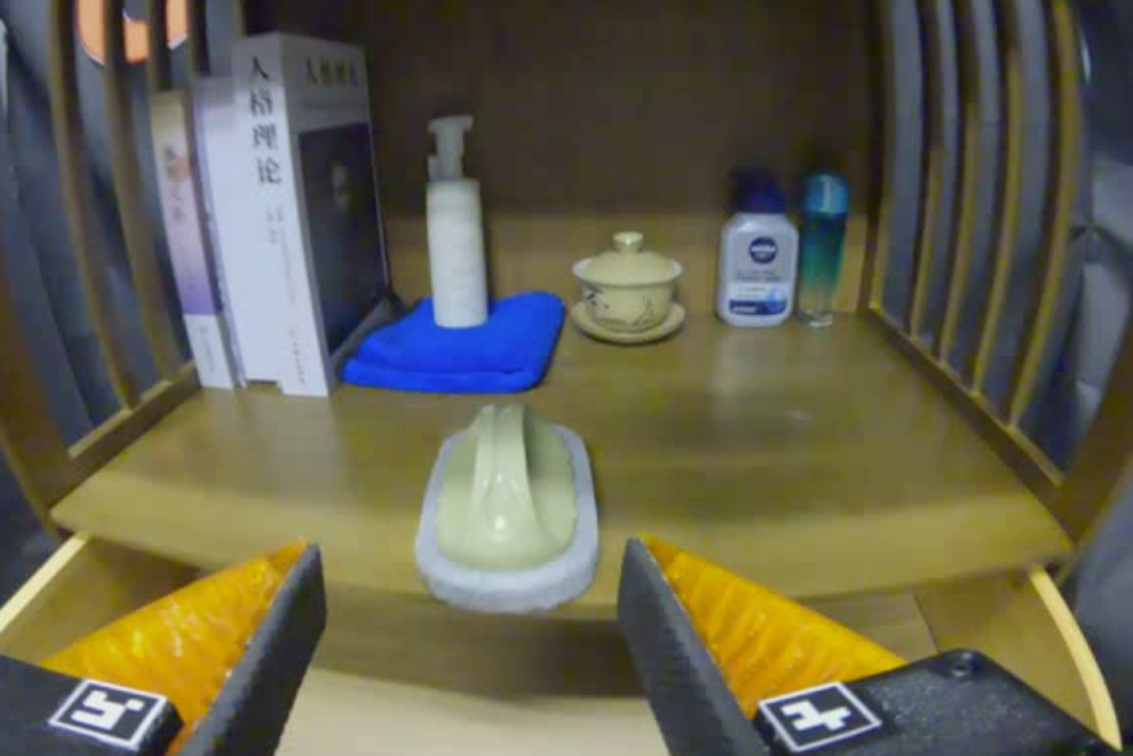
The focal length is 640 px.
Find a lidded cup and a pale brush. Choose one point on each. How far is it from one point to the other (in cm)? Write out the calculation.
Lidded cup: pixel (625, 287), depth ≈ 44.5 cm
Pale brush: pixel (507, 511), depth ≈ 22.3 cm
Gap in the image plane ≈ 13.6 cm
Depth gap = 44.5 - 22.3 = 22.2 cm
Total distance = sqrt(gap in the image plane^2 + depth gap^2) = sqrt(13.6^2 + 22.2^2) = 26.0 cm
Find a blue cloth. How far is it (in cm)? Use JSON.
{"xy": [453, 351], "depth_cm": 43.2}
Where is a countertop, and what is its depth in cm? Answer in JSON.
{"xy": [784, 452], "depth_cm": 30.8}
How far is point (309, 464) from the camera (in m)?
0.34
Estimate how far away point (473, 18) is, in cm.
47.1
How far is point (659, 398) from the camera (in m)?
0.39
